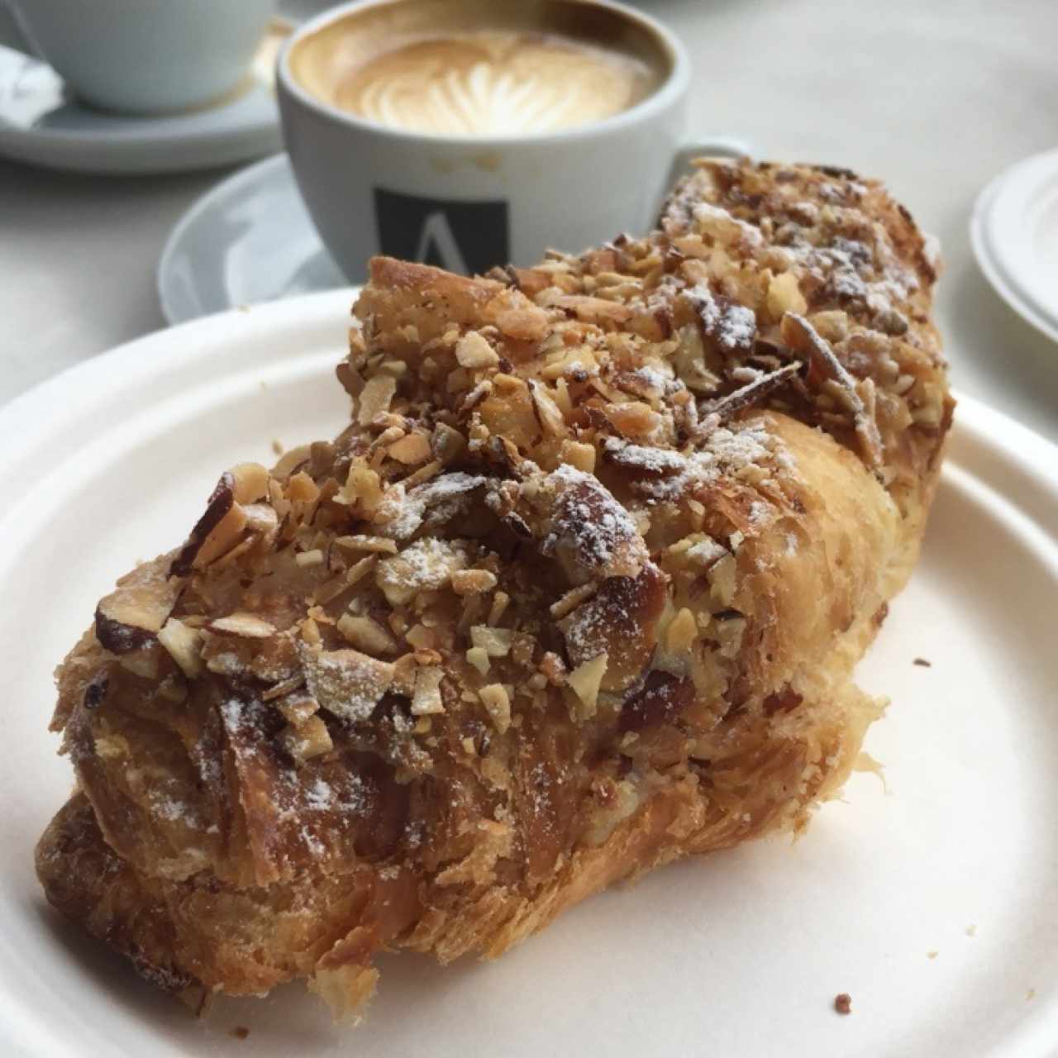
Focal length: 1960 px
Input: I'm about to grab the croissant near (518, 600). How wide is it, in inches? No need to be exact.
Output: about 3 in
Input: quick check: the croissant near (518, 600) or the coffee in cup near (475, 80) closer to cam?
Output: the croissant
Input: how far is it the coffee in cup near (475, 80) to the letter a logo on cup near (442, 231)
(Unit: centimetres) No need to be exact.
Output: about 5 cm
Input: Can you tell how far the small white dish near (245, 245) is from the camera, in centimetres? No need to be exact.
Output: about 46 cm
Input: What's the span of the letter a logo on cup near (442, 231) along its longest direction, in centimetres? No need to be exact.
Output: about 3 cm
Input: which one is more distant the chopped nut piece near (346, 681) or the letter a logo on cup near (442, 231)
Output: the letter a logo on cup
